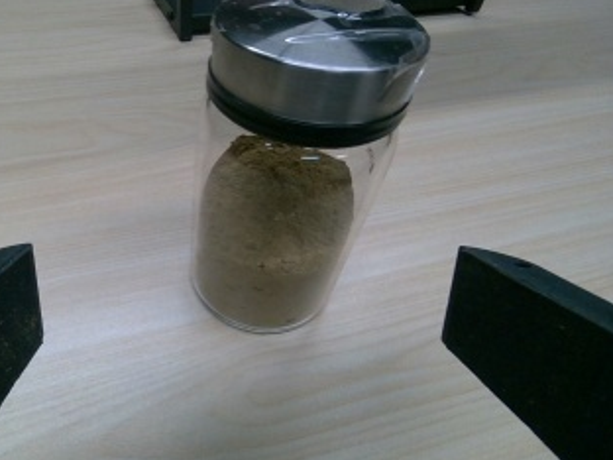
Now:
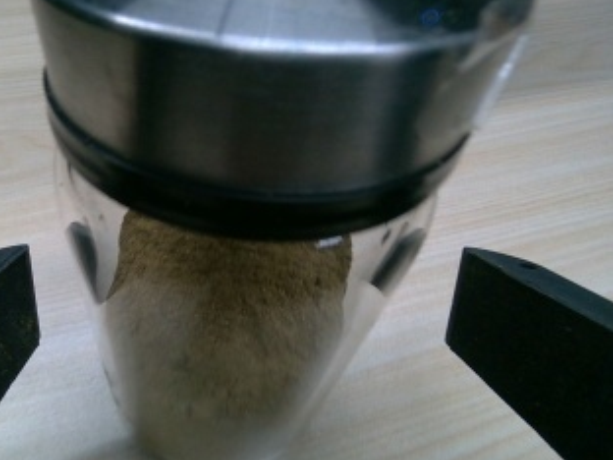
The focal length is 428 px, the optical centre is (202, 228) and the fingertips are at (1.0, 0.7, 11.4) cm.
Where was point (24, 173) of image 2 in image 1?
[106, 150]
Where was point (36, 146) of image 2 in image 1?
[112, 131]
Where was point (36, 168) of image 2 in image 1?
[115, 146]
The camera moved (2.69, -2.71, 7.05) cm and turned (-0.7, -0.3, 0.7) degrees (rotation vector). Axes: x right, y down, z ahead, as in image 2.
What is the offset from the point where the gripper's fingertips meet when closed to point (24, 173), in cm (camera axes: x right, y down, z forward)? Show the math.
In image 1: (106, 150)
Lens distortion: small
Corrected for the turn = (106, 150) rotated by (0.7, 0.3, -0.7) degrees = (107, 146)
Parallax in x = 107 - 24 = 83 px
Pixels from centre = 107 - 202 = -95 px
Depth = (focal length * move right - pixels from centre * move ahead) / parallax = (428 * 2.69 - (-95) * 7.05) / 83 = (1151.32 - (-669.75)) / 83 = 1821.07 / 83 = 21.9 cm
Right of the camera = (x - centre x) * depth / focal length = (24 - 202) * 21.9 / 428 = -9.1 cm
Down from the camera = (y - centre y) * depth / focal length = (173 - 228) * 21.9 / 428 = -2.8 cm
Offset = (right, down, depth) - fingertips = (-9.1, -2.8, 21.9) - (1.0, 0.7, 11.4) = (-10.1, -3.5, 10.5) cm
Between the fingers? no
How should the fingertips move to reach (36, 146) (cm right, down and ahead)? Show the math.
In image 1: (112, 131)
Lens distortion: small
Corrected for the turn = (112, 131) rotated by (0.7, 0.3, -0.7) degrees = (113, 127)
Parallax in x = 113 - 36 = 77 px
Pixels from centre = 113 - 202 = -89 px
Depth = (focal length * move right - pixels from centre * move ahead) / parallax = (428 * 2.69 - (-89) * 7.05) / 77 = (1151.32 - (-627.45)) / 77 = 1778.77 / 77 = 23.1 cm
Right of the camera = (x - centre x) * depth / focal length = (36 - 202) * 23.1 / 428 = -9.0 cm
Down from the camera = (y - centre y) * depth / focal length = (146 - 228) * 23.1 / 428 = -4.4 cm
Offset = (right, down, depth) - fingertips = (-9.0, -4.4, 23.1) - (1.0, 0.7, 11.4) = (-10.0, -5.1, 11.7) cm
Between the fingers? no
